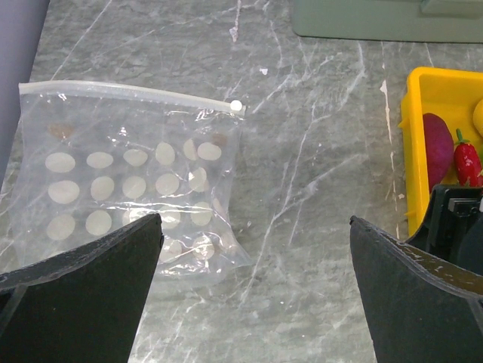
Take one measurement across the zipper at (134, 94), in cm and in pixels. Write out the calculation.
True span ≈ 24.9 cm
Opposite edges: (19, 85), (228, 103)
Apparent span = √((228 - 19)² + (103 - 85)²) = 210 px
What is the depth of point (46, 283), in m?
0.074
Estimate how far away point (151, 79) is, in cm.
45.7
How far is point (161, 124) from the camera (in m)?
0.438
